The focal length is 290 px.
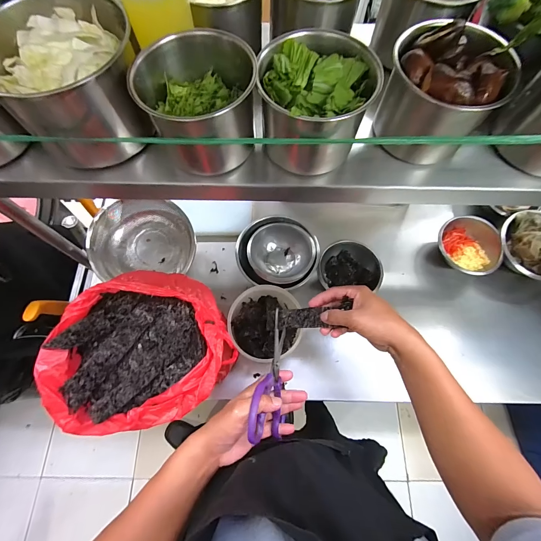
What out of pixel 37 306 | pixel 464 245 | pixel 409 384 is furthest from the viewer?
pixel 464 245

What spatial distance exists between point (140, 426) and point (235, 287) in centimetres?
36.5

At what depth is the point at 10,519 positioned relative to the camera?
49.28 inches

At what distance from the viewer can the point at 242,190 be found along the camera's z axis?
0.698 meters

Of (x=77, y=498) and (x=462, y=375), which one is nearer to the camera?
(x=462, y=375)

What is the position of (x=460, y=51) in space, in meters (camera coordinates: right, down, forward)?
(0.193, -0.222, 0.296)

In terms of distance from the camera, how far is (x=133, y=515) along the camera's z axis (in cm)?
34.9

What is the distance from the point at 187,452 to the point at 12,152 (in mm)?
436

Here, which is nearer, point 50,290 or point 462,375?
point 462,375

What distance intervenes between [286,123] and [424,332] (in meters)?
0.722

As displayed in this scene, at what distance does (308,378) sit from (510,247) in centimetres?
63.9

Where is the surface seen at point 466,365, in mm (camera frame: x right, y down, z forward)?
(517, 250, 769)

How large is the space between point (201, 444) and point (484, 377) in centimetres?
73.3

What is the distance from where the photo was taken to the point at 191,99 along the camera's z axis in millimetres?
322

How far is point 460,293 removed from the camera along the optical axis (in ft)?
2.505

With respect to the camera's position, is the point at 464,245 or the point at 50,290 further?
the point at 50,290

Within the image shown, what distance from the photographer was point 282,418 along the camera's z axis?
0.494m

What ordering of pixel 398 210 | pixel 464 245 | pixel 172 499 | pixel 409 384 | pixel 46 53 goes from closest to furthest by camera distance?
pixel 46 53 → pixel 172 499 → pixel 409 384 → pixel 464 245 → pixel 398 210

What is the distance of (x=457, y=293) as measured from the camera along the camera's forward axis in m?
0.765

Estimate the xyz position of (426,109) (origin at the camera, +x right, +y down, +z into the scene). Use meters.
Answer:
(0.163, -0.168, 0.304)

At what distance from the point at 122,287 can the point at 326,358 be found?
1.533 ft

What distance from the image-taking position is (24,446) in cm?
133.8

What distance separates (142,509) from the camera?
0.352 metres
